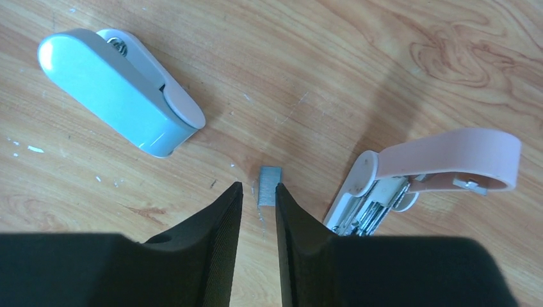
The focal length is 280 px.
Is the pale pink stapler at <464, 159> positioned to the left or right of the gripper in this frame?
right
